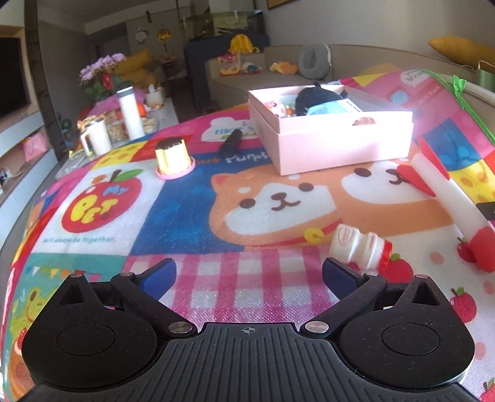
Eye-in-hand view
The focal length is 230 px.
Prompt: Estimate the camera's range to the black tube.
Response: 0.316 m.

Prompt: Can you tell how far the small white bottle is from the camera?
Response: 0.139 m.

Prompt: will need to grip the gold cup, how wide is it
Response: 0.043 m.

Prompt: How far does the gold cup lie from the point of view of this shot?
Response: 0.281 m.

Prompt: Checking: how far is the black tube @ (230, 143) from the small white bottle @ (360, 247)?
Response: 0.231 m.

